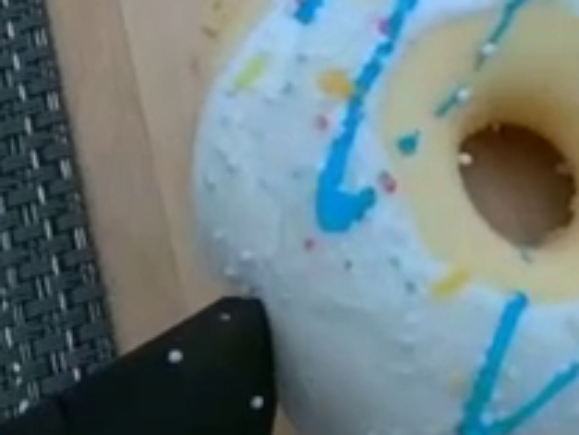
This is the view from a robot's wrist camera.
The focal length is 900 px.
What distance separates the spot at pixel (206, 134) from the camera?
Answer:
105mm
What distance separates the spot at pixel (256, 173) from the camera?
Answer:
99mm
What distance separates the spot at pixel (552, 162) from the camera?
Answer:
111mm
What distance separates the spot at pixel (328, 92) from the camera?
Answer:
96mm
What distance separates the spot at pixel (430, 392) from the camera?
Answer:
90mm
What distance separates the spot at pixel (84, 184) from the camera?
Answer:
125mm
